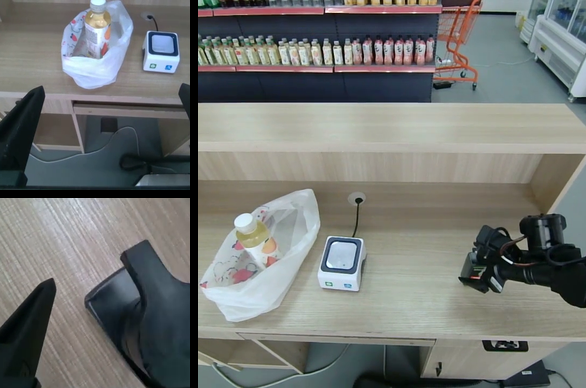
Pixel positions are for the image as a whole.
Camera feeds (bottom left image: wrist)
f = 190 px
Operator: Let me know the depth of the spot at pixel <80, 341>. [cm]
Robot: 15.7 cm
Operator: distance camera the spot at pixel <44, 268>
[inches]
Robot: 6.5 in
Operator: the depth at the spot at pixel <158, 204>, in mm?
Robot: 180 mm
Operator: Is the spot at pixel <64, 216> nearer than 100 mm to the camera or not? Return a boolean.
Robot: false
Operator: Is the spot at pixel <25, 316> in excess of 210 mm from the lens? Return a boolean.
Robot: false
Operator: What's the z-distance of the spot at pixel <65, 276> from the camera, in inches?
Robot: 6.5 in
